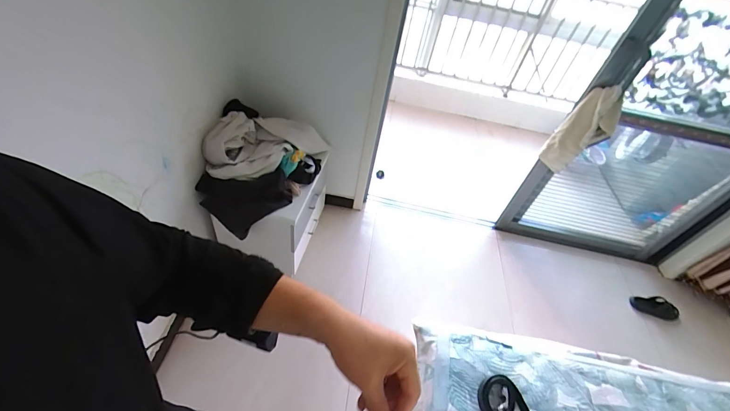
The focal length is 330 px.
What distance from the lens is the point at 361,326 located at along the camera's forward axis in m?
0.39

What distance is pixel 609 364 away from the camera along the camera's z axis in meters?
1.20

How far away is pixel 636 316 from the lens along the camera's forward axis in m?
1.90

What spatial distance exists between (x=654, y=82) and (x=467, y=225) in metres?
1.16

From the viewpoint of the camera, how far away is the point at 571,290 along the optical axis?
204.6cm

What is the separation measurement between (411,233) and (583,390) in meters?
1.21

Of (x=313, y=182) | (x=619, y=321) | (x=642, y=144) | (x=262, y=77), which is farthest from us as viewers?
(x=642, y=144)

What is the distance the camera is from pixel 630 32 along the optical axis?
1.30 m

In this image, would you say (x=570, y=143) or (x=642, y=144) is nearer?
(x=570, y=143)

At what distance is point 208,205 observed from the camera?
1412 millimetres

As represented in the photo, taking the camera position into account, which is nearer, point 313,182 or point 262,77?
point 262,77

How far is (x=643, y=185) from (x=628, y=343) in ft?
3.27

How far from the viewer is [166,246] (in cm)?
38.9

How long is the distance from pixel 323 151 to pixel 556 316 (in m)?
1.68

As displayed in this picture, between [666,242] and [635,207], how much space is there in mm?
284

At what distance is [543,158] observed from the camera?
5.600 feet

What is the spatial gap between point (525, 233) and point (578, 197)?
378mm

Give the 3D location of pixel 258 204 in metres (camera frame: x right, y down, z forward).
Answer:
(-0.435, -0.004, 1.361)

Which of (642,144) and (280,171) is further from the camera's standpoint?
(642,144)

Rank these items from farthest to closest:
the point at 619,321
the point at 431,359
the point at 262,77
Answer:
the point at 619,321 → the point at 262,77 → the point at 431,359

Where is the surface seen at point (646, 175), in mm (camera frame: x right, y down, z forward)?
(1772, -185, 2124)

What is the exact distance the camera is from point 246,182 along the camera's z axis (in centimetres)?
138.1

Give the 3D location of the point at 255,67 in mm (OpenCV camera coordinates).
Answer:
(-409, -514, 1250)
